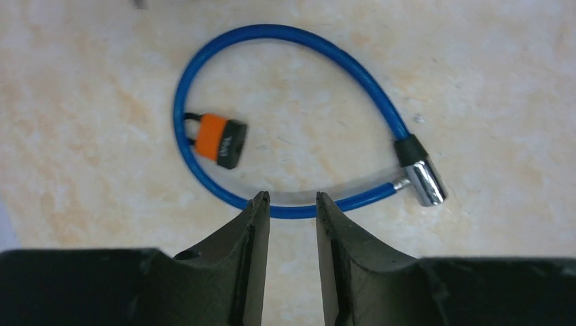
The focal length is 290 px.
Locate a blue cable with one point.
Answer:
(353, 61)

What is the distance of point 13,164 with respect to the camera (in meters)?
0.371

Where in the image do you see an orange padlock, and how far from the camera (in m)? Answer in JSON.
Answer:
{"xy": [219, 140], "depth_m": 0.270}

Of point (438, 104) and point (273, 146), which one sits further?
point (273, 146)

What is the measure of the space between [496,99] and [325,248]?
21.1 centimetres

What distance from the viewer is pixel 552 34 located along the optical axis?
21.1 centimetres

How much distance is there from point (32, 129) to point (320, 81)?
349mm

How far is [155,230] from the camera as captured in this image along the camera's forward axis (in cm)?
34.7

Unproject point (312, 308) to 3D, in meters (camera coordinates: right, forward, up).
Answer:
(0.022, 0.326, -0.162)

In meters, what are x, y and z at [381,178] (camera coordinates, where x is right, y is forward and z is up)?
(0.081, 0.269, -0.014)

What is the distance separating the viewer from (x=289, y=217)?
0.948ft

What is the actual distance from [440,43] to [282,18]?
0.130 meters

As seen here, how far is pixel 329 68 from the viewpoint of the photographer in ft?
0.830

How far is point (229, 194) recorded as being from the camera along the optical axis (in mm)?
301

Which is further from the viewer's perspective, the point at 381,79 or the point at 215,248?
the point at 381,79

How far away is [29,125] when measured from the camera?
1.137ft

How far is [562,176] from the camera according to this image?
235 millimetres

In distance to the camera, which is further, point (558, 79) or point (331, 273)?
point (558, 79)

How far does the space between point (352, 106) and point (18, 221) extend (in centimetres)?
47.0
